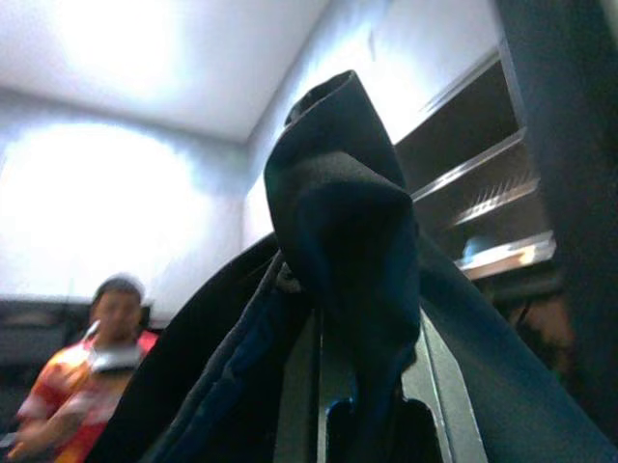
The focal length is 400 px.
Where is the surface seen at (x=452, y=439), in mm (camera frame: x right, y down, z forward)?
(22, 33, 63)

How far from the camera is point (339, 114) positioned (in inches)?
3.73

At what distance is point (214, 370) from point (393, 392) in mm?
38

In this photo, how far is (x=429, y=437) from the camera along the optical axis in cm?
6.5

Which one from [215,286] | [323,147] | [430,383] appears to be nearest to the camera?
[430,383]

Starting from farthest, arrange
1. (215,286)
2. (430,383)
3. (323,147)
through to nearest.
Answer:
(215,286), (323,147), (430,383)

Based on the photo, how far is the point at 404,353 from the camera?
0.075 metres

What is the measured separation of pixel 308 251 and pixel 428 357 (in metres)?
0.031

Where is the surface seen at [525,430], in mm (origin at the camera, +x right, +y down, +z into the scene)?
(41, 39, 77)

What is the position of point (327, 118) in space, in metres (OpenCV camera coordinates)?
(0.003, -0.026, 0.093)

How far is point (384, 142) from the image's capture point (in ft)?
0.325

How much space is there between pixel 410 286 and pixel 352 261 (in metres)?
0.013

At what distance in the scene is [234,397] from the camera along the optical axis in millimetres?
82

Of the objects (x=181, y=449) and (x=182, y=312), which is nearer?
(x=181, y=449)

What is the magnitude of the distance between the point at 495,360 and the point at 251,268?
6.6 cm

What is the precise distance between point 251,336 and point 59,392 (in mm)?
1361

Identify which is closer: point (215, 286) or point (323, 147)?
point (323, 147)

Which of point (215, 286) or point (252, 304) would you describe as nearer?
point (252, 304)

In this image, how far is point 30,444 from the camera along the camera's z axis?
1058 mm

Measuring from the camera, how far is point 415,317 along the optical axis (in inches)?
3.07

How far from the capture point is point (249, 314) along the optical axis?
8.6cm

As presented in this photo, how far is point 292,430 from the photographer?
0.065 meters

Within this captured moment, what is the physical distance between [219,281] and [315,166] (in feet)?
0.162
